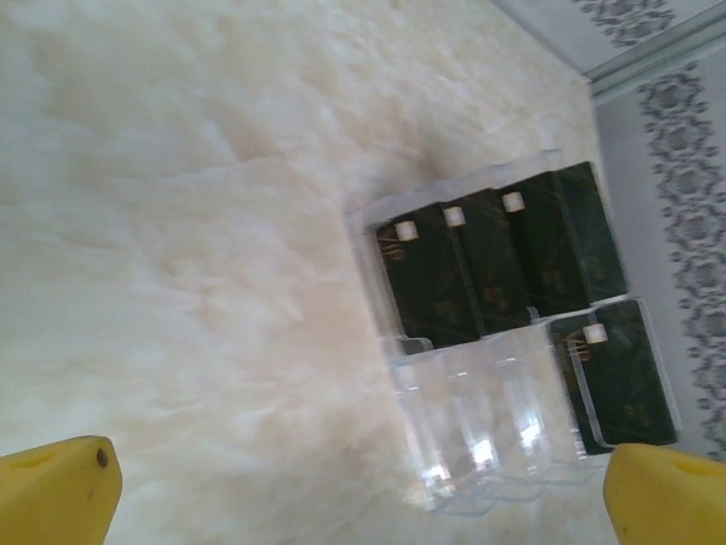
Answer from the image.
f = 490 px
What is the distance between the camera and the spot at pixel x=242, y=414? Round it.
Along the camera's viewing axis, the spot at pixel x=242, y=414 is 24cm out.
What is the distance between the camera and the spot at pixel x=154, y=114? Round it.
Along the camera's viewing axis, the spot at pixel x=154, y=114 is 24cm out.
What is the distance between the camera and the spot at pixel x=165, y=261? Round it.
Along the camera's viewing axis, the spot at pixel x=165, y=261 is 23cm out.
